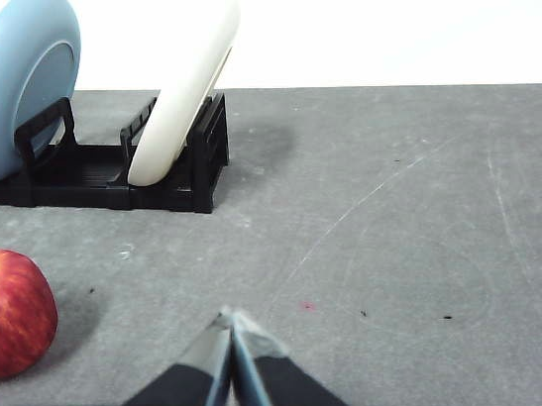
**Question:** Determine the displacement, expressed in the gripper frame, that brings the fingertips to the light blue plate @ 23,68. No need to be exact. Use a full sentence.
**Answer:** Relative to the jaws and in their own frame, the light blue plate @ 23,68 is 17 centimetres left, 7 centimetres up and 28 centimetres forward.

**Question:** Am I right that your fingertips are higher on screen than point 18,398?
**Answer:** Yes.

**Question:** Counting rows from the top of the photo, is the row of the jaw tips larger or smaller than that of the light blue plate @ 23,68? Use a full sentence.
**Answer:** The row number is larger for the jaw tips.

